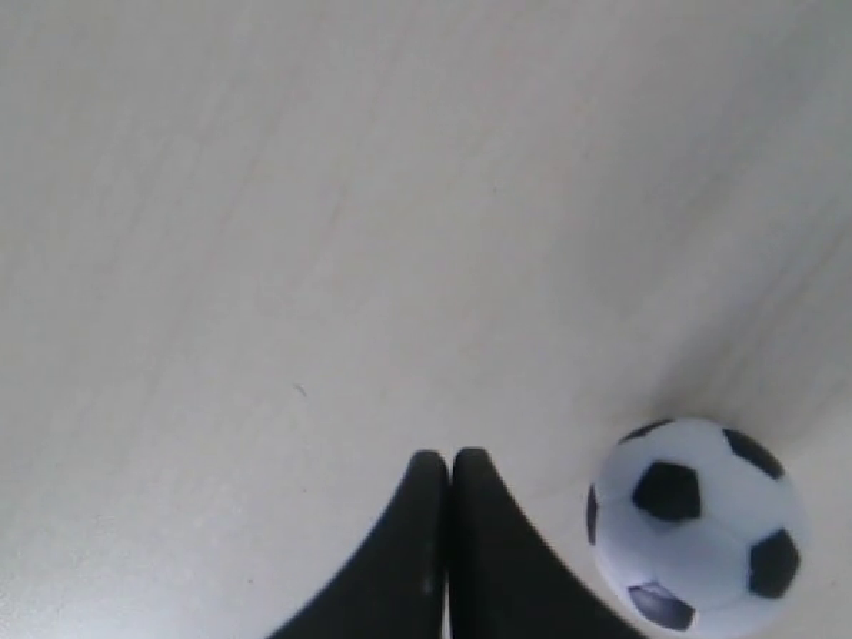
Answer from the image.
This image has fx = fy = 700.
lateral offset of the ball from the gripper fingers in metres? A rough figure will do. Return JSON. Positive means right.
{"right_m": 0.04}
